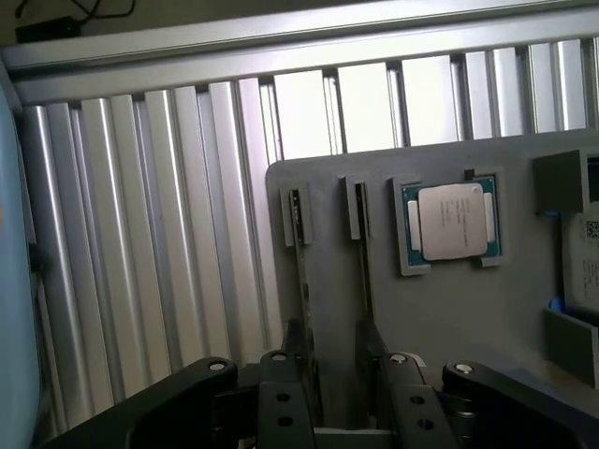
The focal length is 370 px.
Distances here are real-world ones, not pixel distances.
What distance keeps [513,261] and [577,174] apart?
6.2 centimetres

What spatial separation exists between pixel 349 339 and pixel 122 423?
16.8 cm

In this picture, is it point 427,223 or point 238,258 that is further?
point 238,258

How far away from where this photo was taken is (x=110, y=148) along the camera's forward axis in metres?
0.23

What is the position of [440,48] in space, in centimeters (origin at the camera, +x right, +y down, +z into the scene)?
(8.8, -11.2, 22.6)

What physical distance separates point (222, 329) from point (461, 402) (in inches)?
6.59

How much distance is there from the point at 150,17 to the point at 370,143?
1123 millimetres

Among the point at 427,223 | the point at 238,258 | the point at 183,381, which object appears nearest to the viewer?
the point at 183,381

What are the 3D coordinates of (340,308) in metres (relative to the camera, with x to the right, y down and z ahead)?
(0.026, 0.049, 0.227)

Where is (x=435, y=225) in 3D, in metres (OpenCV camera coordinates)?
(0.078, -0.002, 0.211)

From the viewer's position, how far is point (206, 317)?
0.23m

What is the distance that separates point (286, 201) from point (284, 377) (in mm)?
118

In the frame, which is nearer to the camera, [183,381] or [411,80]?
[183,381]

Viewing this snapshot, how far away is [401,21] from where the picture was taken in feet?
0.74

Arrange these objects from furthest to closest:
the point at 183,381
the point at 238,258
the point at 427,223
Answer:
the point at 238,258 → the point at 427,223 → the point at 183,381

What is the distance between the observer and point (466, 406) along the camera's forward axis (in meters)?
0.10

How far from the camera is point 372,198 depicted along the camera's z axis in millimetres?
223

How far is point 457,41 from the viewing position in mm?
226

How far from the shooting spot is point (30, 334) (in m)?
0.20

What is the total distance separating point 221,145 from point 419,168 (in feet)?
0.40

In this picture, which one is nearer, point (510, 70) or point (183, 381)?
point (183, 381)

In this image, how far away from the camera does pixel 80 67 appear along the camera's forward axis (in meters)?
0.23

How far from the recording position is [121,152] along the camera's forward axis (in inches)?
9.09
